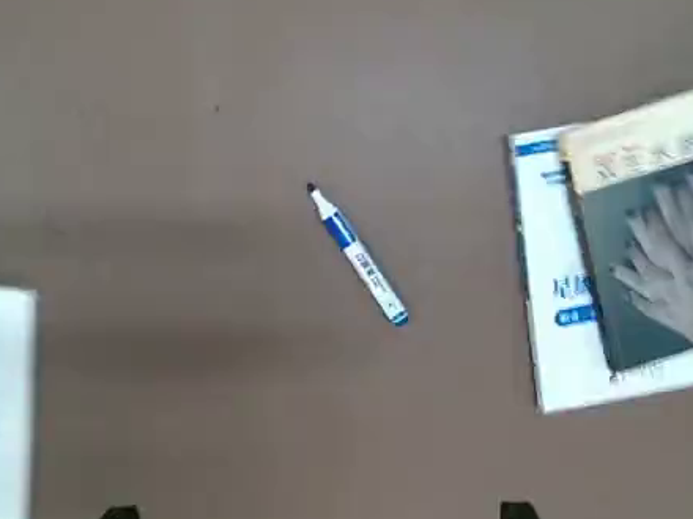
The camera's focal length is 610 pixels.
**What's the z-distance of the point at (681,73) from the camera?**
19.4 inches or so.

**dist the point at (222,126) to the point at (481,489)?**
It comes to 15.1 inches.

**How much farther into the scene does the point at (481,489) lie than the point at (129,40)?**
It's 2.8 inches farther away.

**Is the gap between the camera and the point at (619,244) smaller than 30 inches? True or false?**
True

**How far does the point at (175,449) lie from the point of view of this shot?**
Maybe 20.3 inches.

